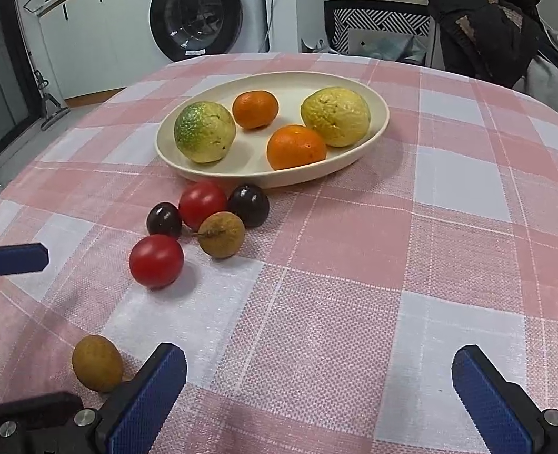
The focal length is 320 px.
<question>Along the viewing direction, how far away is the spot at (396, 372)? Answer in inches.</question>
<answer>~4.9 inches</answer>
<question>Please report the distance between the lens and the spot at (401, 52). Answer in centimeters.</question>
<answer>~136.4 centimeters</answer>
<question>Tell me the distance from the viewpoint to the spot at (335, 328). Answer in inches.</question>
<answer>~5.7 inches</answer>
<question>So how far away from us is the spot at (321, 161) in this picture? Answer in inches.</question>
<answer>~7.5 inches</answer>
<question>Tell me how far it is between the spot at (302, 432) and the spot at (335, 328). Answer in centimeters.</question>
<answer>~5.1 centimeters</answer>
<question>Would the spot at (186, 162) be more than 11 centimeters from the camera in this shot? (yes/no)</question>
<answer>yes</answer>
